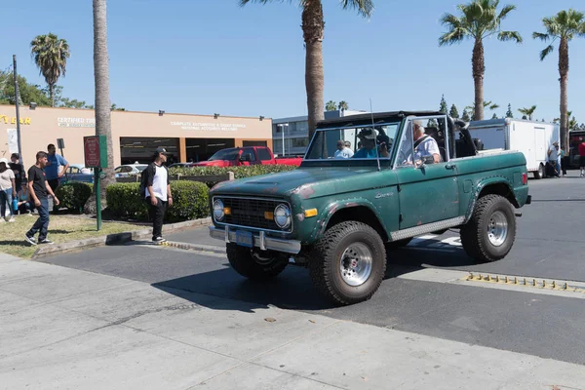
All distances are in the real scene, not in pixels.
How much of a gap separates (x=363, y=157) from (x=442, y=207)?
46.0 inches

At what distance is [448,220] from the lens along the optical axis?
682 centimetres

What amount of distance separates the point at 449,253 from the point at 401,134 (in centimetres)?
266

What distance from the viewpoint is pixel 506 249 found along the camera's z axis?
758 cm

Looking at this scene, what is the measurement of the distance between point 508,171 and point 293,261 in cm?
347

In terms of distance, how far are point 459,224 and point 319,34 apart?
33.1 ft

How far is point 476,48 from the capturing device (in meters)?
30.3

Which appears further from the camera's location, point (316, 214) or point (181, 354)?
point (316, 214)

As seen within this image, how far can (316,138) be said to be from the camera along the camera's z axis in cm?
755

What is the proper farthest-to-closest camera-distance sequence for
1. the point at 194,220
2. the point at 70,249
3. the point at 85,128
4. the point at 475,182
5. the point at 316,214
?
the point at 85,128 → the point at 194,220 → the point at 70,249 → the point at 475,182 → the point at 316,214

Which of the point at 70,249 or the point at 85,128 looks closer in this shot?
the point at 70,249

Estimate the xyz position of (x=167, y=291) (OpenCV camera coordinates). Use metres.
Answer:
(-1.62, 1.24, 6.91)

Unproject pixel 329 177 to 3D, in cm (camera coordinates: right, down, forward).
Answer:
(40, -19, 588)

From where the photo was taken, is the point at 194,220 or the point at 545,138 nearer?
the point at 194,220

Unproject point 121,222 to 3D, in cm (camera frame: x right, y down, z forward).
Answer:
(-415, 67, 1301)

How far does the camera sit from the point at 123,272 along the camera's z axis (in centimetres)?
818

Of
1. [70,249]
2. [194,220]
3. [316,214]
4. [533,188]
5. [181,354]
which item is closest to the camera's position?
[181,354]

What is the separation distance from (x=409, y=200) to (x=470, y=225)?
4.54 ft

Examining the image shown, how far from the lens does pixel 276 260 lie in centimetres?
709

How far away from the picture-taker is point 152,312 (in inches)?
235

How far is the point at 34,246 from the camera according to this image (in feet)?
34.3

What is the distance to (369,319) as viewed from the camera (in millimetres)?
5352

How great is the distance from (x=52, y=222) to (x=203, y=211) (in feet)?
12.7
